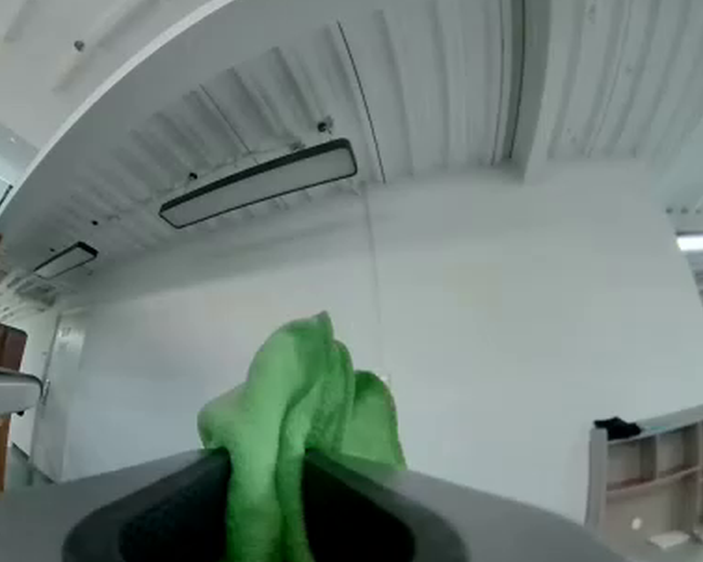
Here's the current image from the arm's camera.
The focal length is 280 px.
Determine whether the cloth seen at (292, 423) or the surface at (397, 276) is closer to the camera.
the cloth seen at (292, 423)

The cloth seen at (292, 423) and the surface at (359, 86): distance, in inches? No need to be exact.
60 inches

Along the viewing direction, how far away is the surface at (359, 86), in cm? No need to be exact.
125 centimeters

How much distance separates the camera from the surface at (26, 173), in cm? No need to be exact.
93 centimeters

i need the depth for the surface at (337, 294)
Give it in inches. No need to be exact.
61 inches

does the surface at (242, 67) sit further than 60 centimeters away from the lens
yep

